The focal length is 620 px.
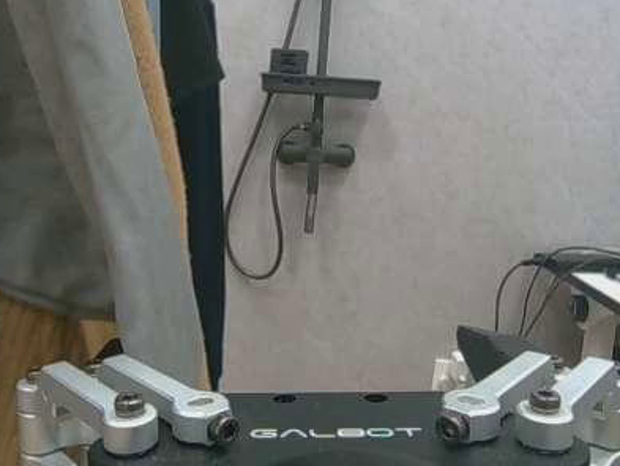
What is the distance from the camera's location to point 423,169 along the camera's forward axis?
158.3 cm

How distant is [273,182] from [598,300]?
2.549ft

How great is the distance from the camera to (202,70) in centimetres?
59.8

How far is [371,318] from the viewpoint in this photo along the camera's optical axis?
5.411 ft

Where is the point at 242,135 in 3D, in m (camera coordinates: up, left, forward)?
(0.250, 0.173, 1.573)

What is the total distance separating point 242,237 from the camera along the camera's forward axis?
1615 millimetres

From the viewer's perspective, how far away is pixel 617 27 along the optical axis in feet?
4.976

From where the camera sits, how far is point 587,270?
4.407 feet

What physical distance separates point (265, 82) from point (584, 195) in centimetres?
84.7

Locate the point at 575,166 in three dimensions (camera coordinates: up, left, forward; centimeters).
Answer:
(16.8, -66.3, 157.6)

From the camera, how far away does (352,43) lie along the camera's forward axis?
153.3cm

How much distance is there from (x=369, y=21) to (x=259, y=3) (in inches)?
10.98

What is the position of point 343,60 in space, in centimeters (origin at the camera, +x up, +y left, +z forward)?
(43.1, -8.3, 154.1)

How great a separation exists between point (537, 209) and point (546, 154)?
14.1cm

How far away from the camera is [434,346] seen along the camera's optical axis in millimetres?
1660

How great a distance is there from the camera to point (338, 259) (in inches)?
63.96

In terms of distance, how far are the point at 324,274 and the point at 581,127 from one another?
74.1 cm

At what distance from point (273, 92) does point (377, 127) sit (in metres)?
0.290
